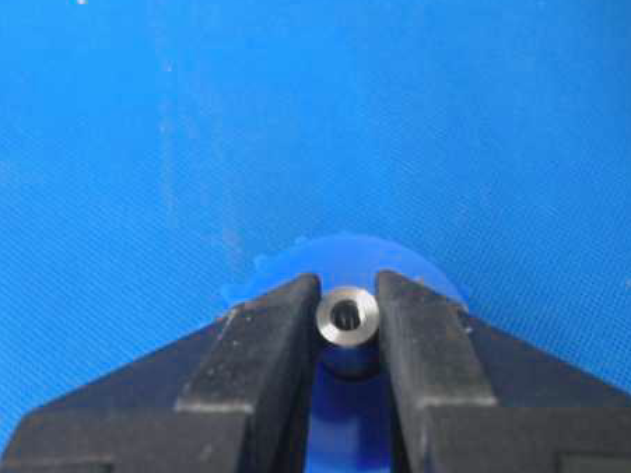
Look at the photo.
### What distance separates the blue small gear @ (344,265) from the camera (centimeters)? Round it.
18

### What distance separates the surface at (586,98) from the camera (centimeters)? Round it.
25

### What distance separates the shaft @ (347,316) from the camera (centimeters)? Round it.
16

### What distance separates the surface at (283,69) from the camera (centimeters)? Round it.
25

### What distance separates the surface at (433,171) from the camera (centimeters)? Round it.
24

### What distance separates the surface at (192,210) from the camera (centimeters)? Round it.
23

